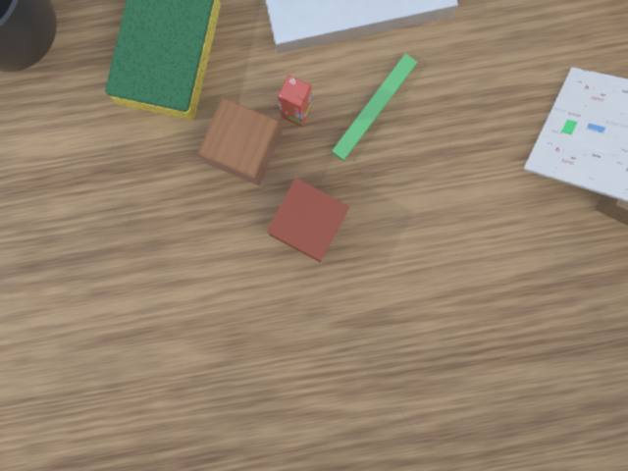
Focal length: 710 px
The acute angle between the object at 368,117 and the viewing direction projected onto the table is 35°.
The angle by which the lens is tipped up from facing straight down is 4°.
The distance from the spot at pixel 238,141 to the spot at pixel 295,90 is 0.056 meters.
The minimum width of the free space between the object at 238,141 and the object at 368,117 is 0.041 meters.
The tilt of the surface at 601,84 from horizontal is 32°.
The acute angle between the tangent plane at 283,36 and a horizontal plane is 1°.
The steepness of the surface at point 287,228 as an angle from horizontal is 0°.
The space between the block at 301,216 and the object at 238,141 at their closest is 0.025 meters.
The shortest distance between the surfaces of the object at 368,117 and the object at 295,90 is 0.030 meters.
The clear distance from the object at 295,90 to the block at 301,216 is 0.046 meters.
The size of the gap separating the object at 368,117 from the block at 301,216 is 0.034 meters.
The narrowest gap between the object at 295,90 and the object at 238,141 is 0.011 meters.
